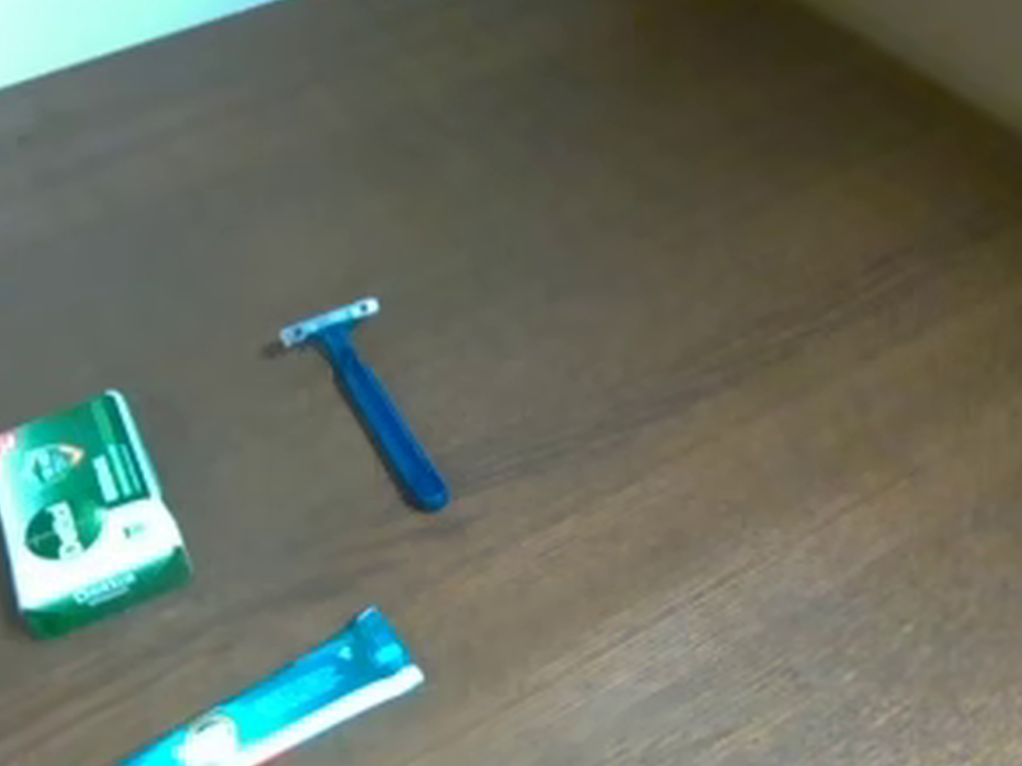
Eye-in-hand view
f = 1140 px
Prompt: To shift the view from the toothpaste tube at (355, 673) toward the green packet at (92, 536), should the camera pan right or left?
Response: left

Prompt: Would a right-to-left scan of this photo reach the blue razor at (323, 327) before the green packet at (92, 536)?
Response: yes

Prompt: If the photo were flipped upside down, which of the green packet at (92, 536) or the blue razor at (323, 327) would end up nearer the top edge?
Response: the green packet

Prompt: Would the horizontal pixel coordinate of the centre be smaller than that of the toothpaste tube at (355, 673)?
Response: no

